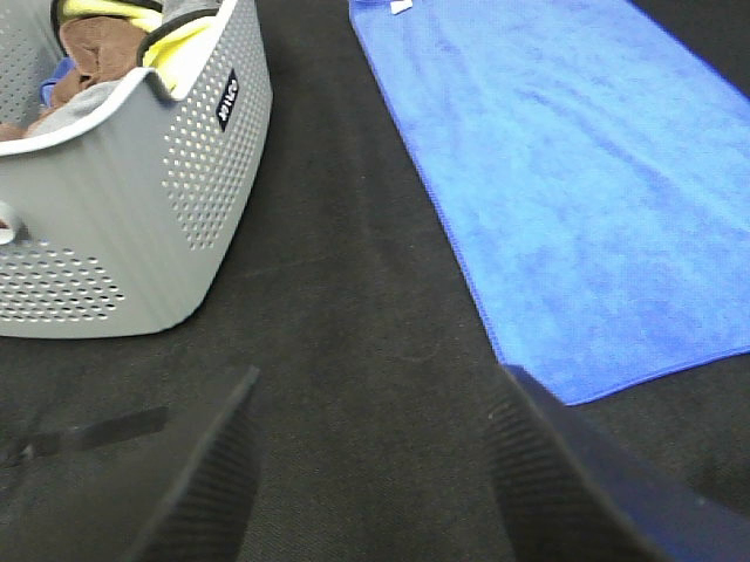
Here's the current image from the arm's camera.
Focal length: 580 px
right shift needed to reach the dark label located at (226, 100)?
no
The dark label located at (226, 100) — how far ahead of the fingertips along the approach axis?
The axial distance from the jaws to the dark label located at (226, 100) is 36.9 centimeters.
